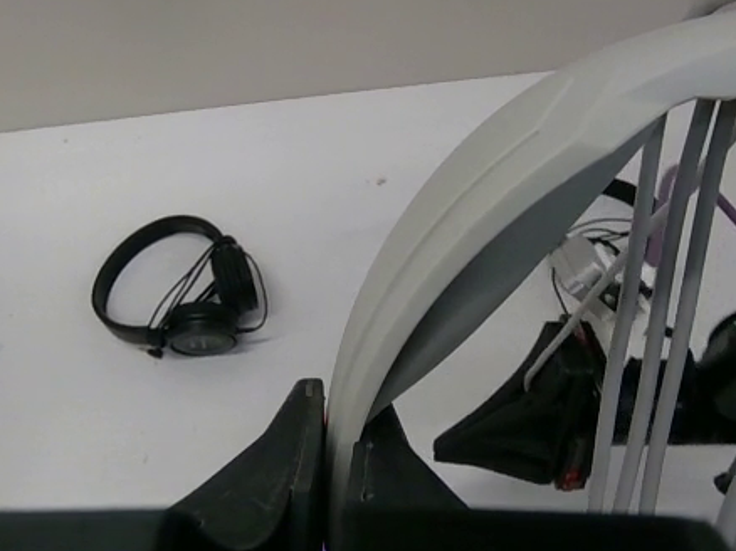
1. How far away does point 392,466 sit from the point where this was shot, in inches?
Close to 3.8 in.
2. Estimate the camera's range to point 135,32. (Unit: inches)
Roughly 28.0 in.
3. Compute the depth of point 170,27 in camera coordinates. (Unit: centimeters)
71.4 cm or so.
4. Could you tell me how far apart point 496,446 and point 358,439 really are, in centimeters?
Approximately 35.1 cm.
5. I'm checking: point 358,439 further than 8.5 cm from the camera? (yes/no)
Yes.
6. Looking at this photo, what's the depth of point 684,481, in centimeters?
Somewhere near 61.1 cm.
